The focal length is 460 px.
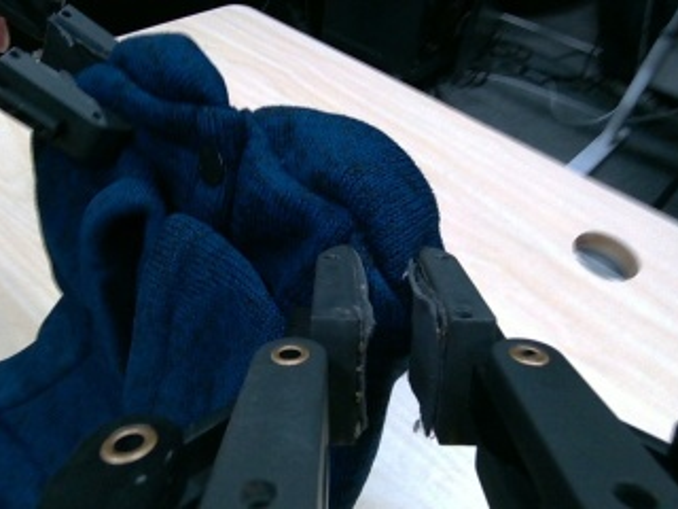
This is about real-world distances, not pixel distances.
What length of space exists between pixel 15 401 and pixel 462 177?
0.355 metres

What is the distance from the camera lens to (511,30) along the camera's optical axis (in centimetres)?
217.9

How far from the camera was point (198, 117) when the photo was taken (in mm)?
132

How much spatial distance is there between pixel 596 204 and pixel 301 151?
376 millimetres

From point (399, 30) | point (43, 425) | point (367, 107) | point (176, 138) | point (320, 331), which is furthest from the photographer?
point (399, 30)

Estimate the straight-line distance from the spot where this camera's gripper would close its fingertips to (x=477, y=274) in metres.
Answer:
0.242

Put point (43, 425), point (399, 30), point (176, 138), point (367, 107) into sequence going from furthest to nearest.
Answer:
point (399, 30), point (367, 107), point (43, 425), point (176, 138)

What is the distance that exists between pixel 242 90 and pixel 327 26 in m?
1.419

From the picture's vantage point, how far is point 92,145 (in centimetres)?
14.8

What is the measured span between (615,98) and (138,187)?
2.178 metres

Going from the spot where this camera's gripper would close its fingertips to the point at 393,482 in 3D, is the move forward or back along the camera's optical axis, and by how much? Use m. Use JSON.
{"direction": "forward", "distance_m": 0.126}

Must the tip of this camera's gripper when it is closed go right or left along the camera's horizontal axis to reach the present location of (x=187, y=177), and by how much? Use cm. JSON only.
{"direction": "left", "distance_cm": 5.5}

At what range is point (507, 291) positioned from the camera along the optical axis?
1.075 feet

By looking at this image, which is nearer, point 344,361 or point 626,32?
point 344,361

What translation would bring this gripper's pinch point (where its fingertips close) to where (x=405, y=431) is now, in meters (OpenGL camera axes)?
(0.028, -0.092, -0.144)

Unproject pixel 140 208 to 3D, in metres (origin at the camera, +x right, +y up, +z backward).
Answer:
(-0.059, 0.014, -0.138)

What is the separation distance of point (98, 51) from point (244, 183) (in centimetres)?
9.6

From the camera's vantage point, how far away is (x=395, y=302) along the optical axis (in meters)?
0.093

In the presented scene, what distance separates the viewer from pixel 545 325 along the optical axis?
1.020ft

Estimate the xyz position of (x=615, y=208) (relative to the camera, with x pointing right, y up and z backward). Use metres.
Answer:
(0.242, 0.040, -0.399)

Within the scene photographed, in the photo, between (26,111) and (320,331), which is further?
(26,111)

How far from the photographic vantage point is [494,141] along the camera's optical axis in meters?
0.452

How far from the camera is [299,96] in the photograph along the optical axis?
0.475 m

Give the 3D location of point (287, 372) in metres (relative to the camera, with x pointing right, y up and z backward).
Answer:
(-0.007, -0.016, -0.064)

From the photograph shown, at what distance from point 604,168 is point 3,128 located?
1.614 metres

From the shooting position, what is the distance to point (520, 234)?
0.368 meters

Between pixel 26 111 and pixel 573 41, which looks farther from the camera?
pixel 573 41
